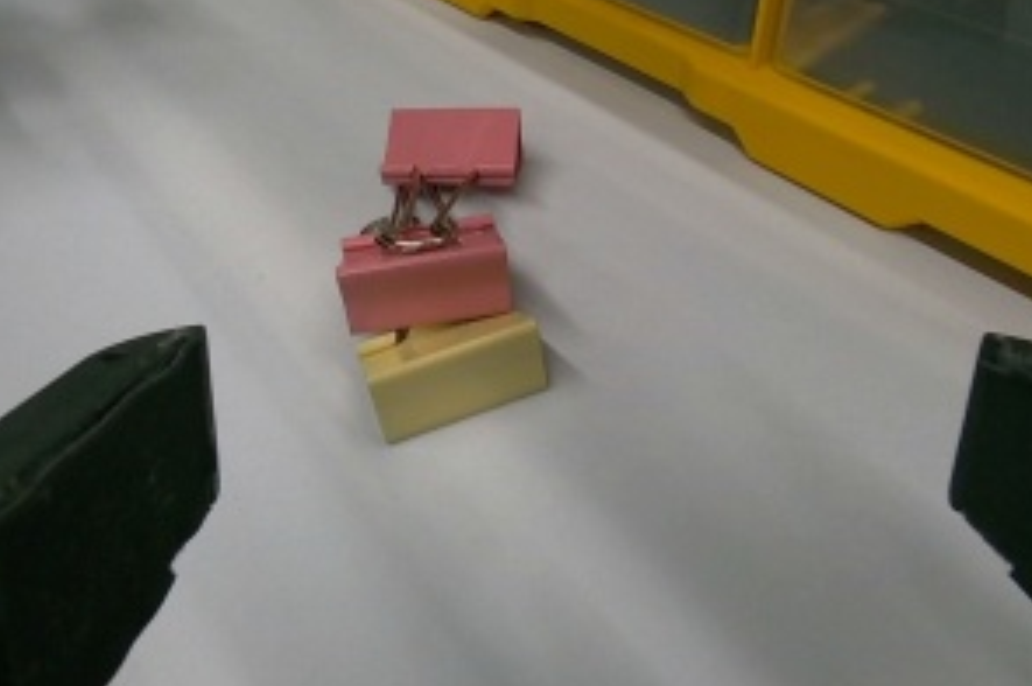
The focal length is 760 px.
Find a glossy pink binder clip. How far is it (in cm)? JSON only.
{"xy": [453, 145], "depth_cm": 23.5}
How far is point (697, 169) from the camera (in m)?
0.243
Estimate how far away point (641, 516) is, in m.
0.163
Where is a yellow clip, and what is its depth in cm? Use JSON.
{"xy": [449, 372], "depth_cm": 17.6}
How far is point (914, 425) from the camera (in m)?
0.173
